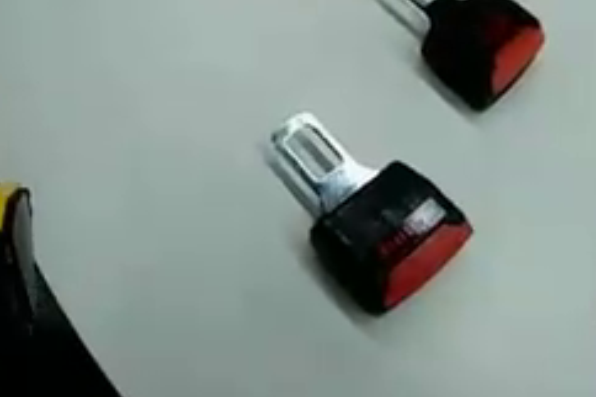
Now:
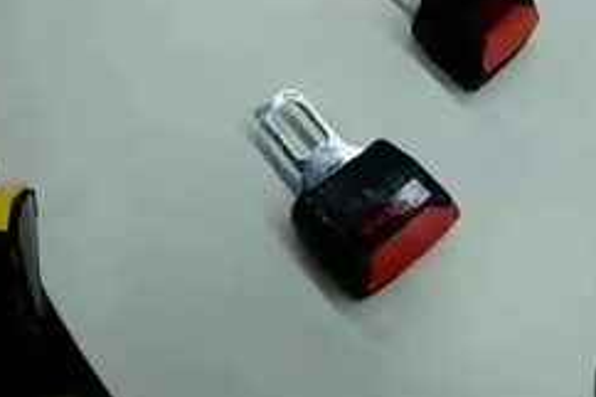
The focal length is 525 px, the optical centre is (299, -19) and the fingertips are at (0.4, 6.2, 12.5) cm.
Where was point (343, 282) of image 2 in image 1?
[360, 299]
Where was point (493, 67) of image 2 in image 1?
[501, 88]
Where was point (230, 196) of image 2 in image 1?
[246, 218]
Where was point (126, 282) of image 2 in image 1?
[143, 302]
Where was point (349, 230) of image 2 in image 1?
[370, 250]
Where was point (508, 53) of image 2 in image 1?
[515, 73]
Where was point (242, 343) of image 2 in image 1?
[261, 361]
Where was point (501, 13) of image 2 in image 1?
[508, 35]
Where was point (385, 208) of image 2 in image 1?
[402, 228]
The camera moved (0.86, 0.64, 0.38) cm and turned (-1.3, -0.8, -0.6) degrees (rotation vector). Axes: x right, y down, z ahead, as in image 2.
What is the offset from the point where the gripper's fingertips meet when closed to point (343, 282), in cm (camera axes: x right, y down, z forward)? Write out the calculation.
Match in image 1: (360, 299)
Lens distortion: too large to triangulate
Depth ≈ 18.0 cm
Right of the camera ≈ 1.7 cm
Down from the camera ≈ 11.7 cm
From the fingertips = (right, down, depth) − fingertips = (1.7, 11.7, 18.0) − (0.4, 6.2, 12.5) = (1.3, 5.5, 5.5) cm
Would closing now pinch that exact spot? no
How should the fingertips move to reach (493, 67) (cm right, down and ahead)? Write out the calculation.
Match in image 1: (501, 88)
Lens distortion: too large to triangulate
Depth ≈ 23.8 cm
Right of the camera ≈ 9.4 cm
Down from the camera ≈ 4.2 cm
From the fingertips = (right, down, depth) − fingertips = (9.4, 4.2, 23.8) − (0.4, 6.2, 12.5) = (9.0, -2.0, 11.3) cm
Would closing now pinch that exact spot? no
